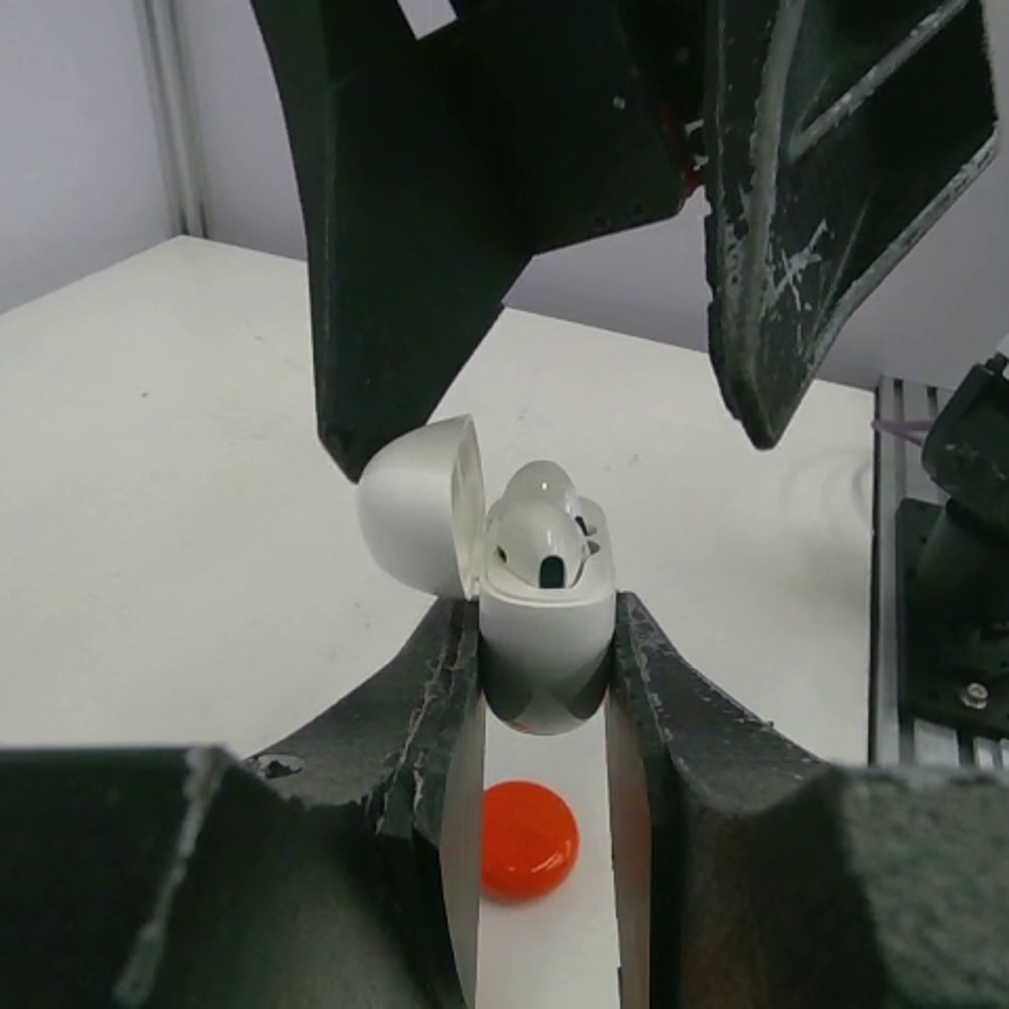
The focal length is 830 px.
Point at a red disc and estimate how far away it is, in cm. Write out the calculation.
Position in the image: (532, 839)
Opposite edges: (530, 783), (530, 898)
Size in the image = 898 - 783 = 115 px
True size: about 4.5 cm
Depth = focal length * true size / size in the image = 830 * 4.5 / 115 = 32.5 cm
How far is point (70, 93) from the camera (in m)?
0.71
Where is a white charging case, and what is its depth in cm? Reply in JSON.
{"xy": [419, 492], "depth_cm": 11.8}
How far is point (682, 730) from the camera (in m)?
0.09
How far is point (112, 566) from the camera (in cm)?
45.3
